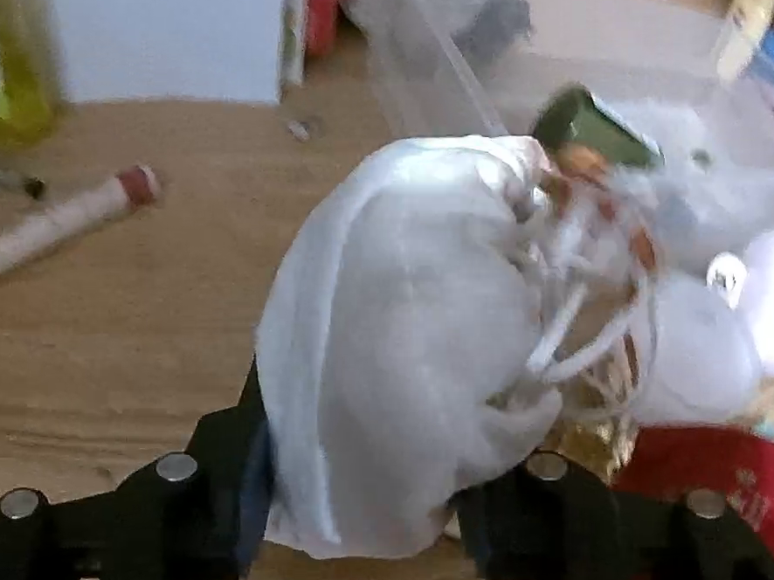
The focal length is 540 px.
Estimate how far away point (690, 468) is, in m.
0.119
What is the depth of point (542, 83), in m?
0.308
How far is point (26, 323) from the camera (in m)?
0.167
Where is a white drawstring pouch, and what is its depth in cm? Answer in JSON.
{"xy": [408, 306], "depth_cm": 8.0}
